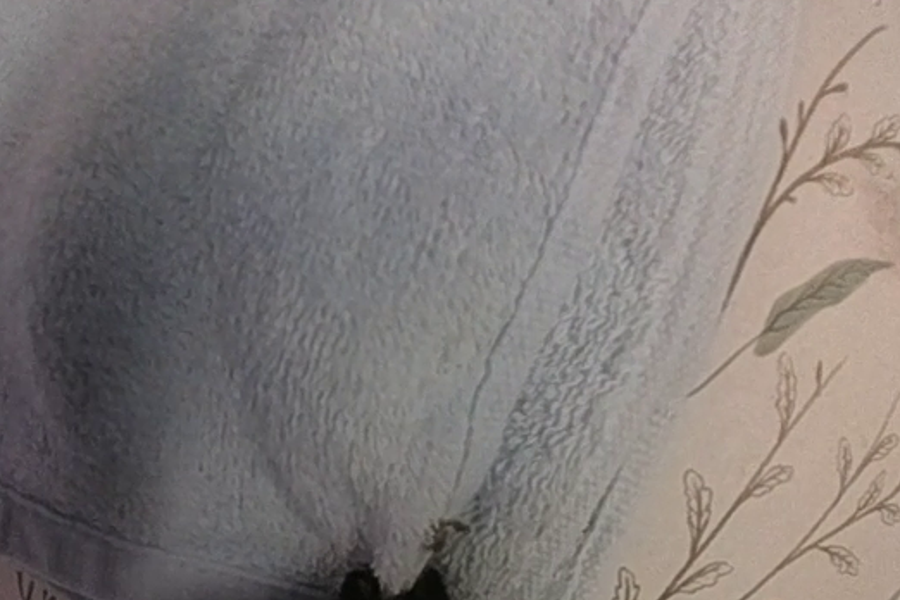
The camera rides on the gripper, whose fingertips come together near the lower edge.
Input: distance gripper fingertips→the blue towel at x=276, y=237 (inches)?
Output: 2.6 inches
